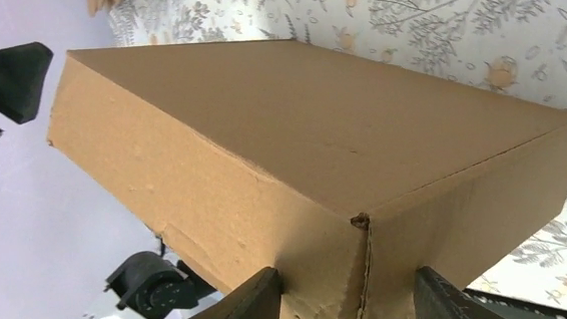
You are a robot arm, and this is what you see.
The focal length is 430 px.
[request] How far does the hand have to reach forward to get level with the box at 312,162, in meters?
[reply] Close to 0.028 m.
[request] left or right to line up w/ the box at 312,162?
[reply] Hmm, left.
